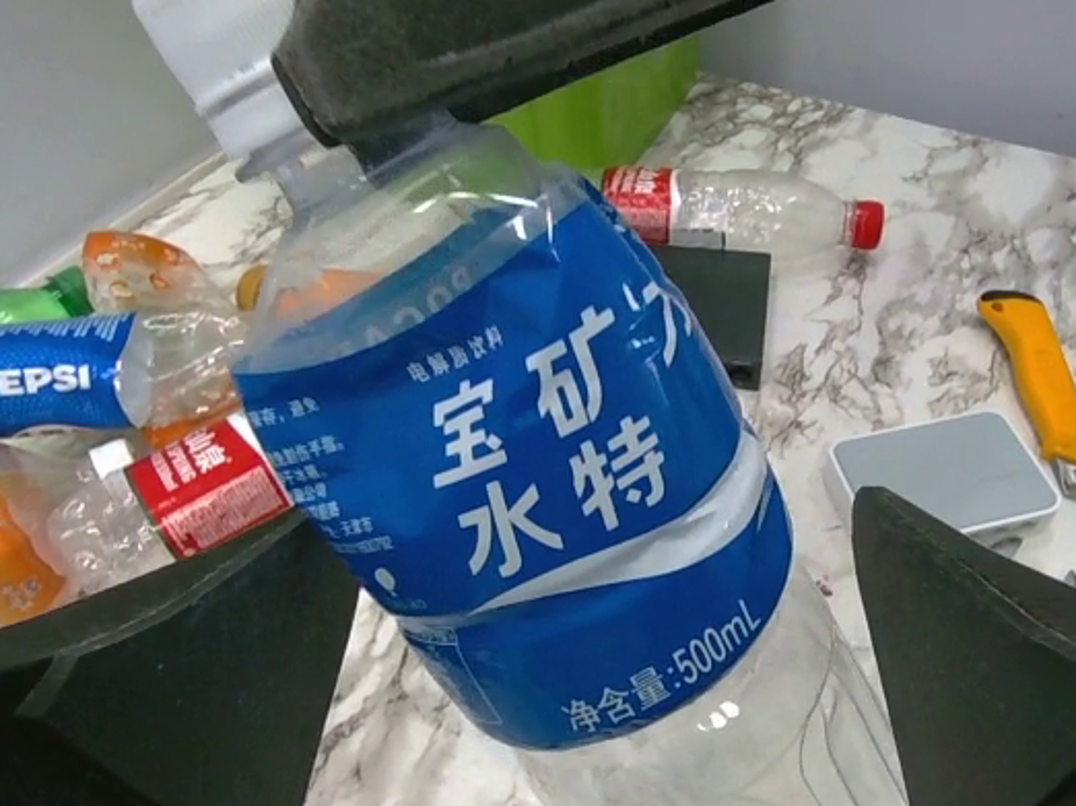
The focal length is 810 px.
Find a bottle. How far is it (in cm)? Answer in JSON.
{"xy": [774, 213], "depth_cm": 53.1}
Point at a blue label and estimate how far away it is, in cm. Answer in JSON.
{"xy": [46, 372], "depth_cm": 39.1}
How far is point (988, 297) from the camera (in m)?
0.51
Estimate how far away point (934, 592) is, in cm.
10.7
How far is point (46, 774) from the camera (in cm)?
7.0
